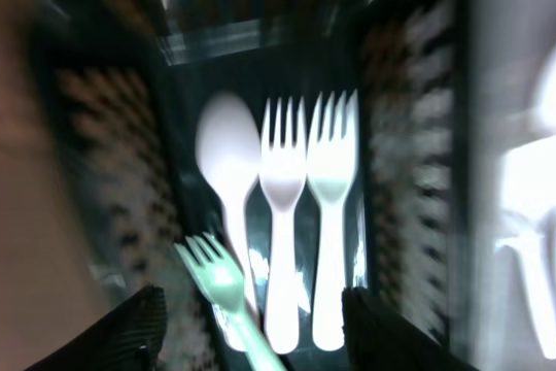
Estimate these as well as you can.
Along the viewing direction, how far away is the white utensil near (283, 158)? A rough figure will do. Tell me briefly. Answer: 192 mm from the camera.
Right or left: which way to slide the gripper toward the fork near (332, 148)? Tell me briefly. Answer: Looks like right.
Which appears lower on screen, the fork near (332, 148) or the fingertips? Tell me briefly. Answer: In the picture, the fingertips appear lower than the fork near (332, 148).
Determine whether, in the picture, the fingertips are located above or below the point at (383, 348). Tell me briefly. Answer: In the picture, the fingertips are above the point at (383, 348).
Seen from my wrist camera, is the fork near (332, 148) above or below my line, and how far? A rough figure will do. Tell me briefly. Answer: About 8 mm up.
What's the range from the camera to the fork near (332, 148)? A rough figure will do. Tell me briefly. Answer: Its depth is about 189 mm.
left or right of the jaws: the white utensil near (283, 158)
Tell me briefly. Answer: Right!
